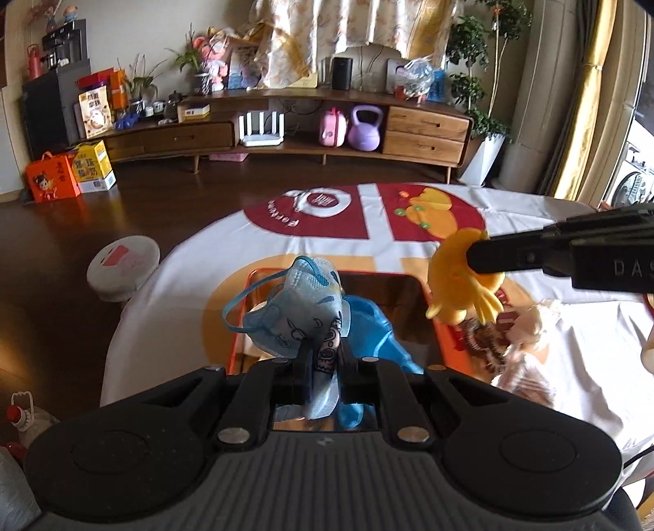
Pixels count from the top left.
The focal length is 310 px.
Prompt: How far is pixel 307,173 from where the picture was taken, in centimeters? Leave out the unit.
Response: 174

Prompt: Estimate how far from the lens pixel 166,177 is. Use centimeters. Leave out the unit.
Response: 166

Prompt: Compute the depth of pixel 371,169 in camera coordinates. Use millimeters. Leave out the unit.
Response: 1805

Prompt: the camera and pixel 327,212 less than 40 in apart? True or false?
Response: true

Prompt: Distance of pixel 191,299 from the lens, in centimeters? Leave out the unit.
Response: 36

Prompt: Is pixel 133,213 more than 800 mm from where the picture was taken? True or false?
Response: true

